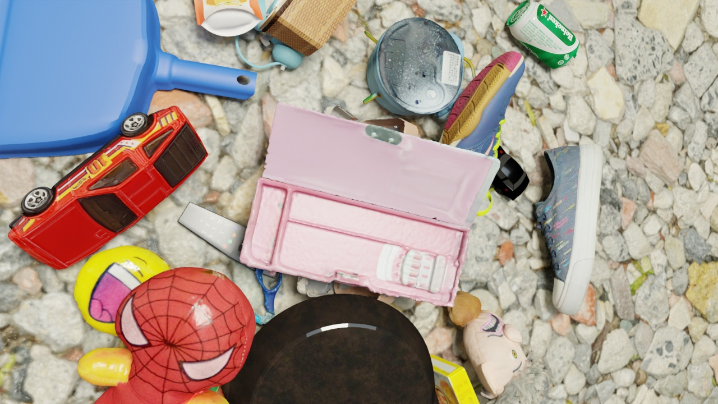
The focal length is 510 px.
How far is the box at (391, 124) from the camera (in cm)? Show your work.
Endpoints: (340, 105), (310, 296)
Physical size ≈ 22.2 cm
Size in pixels = √((340 − 310)² + (296 − 105)²) = 193 px
Depth = focal length × physical size ÷ size in pixels = 510 × 22.2 ÷ 193 = 58.7 cm
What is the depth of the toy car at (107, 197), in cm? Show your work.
Endpoints: (22, 249), (190, 123)
Physical size ≈ 20.4 cm
Size in pixels = √((190 − 22)² + (249 − 123)²) = 210 px
Depth = focal length × physical size ÷ size in pixels = 510 × 20.4 ÷ 210 = 49.5 cm
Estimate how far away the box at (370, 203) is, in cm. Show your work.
Endpoints: (258, 182), (470, 230)
Physical size ≈ 22.5 cm
Size in pixels = √((470 − 258)² + (230 − 182)²) = 217 px
Depth = focal length × physical size ÷ size in pixels = 510 × 22.5 ÷ 217 = 52.9 cm
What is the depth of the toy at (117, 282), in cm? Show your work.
Endpoints: (148, 249), (87, 324)
Physical size ≈ 9.7 cm
Size in pixels = √((148 − 87)² + (324 − 249)²) = 97 px
Depth = focal length × physical size ÷ size in pixels = 510 × 9.7 ÷ 97 = 51.0 cm
